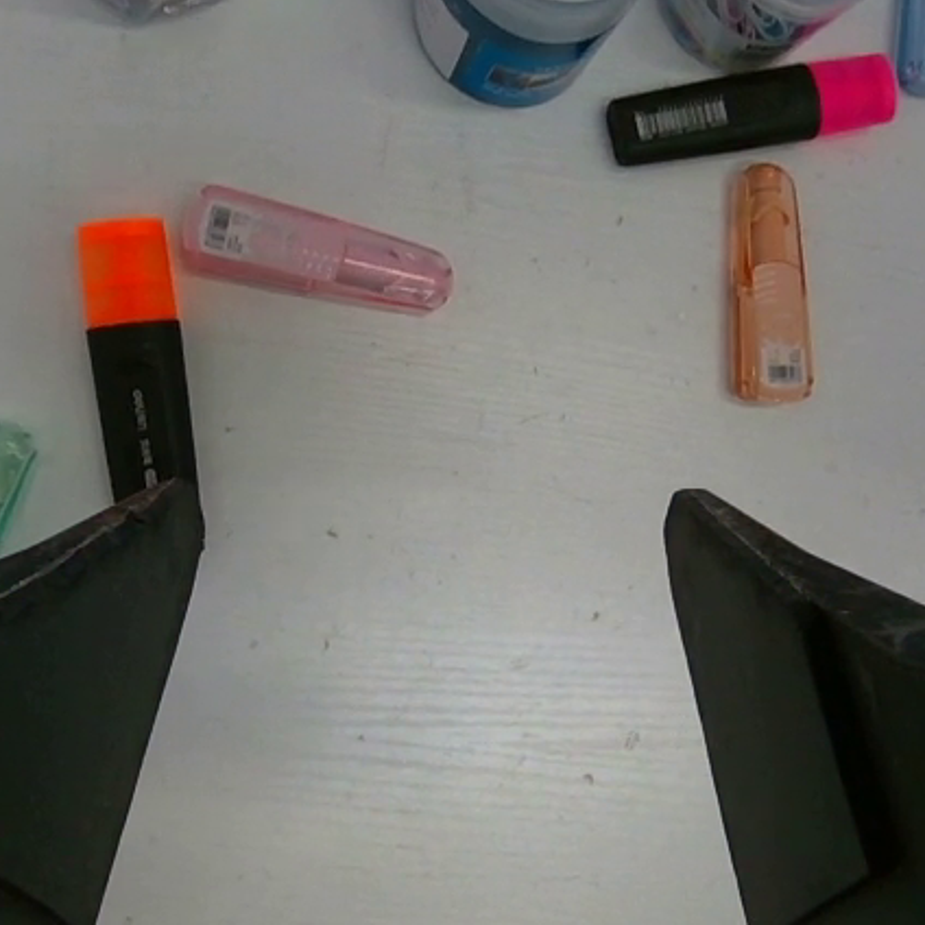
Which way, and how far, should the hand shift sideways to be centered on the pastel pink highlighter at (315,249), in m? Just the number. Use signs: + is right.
-0.041
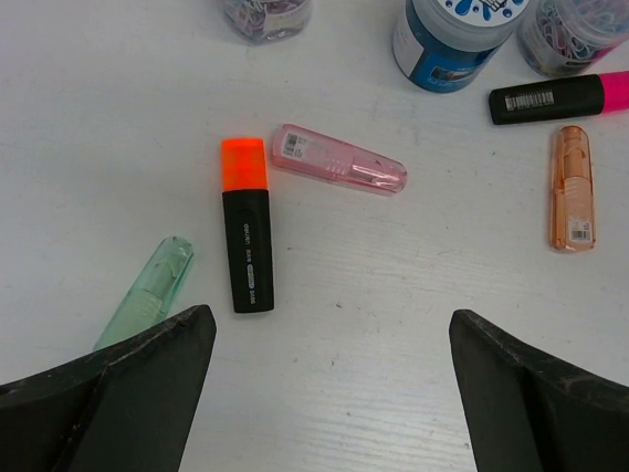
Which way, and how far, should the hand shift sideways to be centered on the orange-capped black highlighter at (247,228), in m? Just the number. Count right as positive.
-0.053
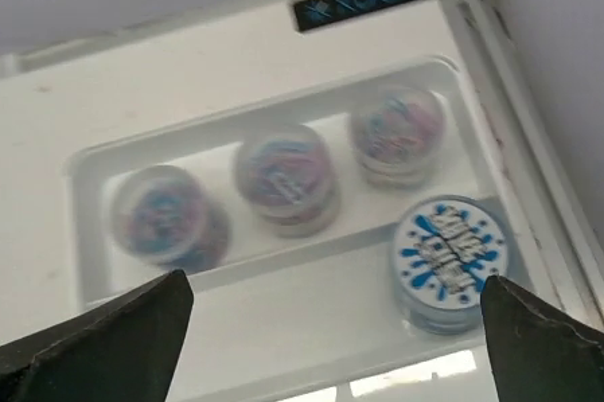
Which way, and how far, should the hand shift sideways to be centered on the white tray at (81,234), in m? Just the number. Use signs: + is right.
-0.173
